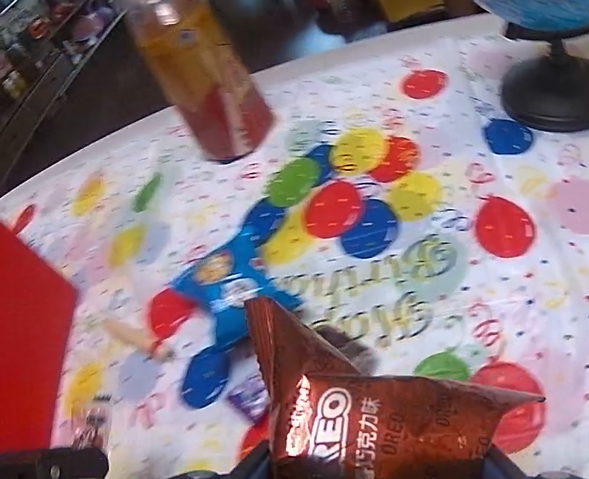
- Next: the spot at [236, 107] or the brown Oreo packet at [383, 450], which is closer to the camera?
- The brown Oreo packet at [383, 450]
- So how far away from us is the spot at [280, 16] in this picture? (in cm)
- 264.2 cm
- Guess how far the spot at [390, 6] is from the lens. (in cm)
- 176.6 cm
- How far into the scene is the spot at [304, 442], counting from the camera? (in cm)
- 12.3 cm
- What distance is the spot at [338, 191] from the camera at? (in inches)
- 15.0 in
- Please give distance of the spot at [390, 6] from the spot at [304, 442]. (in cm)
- 190.3 cm
